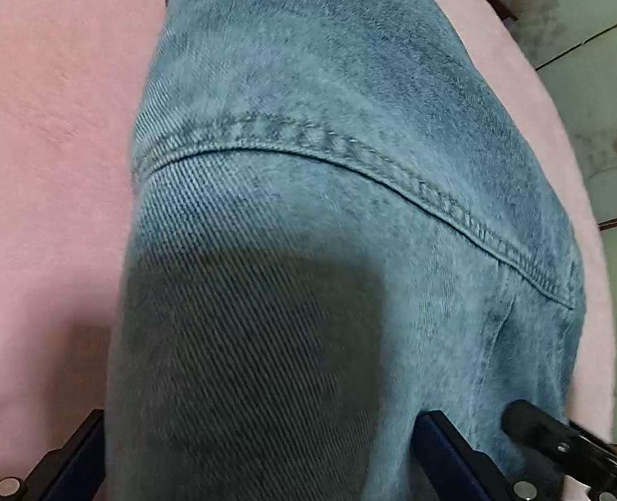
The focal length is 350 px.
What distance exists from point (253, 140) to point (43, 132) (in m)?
0.09

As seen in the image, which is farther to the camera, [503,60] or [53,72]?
[503,60]

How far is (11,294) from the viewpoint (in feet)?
0.26

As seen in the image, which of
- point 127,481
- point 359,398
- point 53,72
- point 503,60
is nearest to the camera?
point 127,481

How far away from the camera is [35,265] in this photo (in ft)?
0.28

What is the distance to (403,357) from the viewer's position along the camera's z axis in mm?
93

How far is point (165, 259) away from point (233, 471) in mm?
48

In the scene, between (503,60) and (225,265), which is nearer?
(225,265)

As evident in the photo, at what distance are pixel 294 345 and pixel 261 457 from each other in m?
0.03

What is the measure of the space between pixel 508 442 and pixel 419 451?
8.9 centimetres

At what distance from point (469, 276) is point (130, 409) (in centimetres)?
11.2

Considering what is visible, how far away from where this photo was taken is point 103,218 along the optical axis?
0.326ft

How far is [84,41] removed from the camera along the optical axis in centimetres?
11.5

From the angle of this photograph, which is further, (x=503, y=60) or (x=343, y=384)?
(x=503, y=60)

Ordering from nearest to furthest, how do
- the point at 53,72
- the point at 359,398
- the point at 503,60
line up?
the point at 359,398, the point at 53,72, the point at 503,60

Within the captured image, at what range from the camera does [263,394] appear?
0.223 ft

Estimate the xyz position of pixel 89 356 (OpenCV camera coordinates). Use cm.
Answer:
(-6.4, 2.9, 8.5)

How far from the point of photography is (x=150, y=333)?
68 millimetres

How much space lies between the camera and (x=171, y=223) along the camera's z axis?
0.07m

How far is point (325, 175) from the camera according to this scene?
8.4cm

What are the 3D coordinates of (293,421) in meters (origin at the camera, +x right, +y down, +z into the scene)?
(-0.003, 0.037, 0.070)

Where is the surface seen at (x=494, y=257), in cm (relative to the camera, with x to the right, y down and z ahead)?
(7.3, 0.0, 12.3)
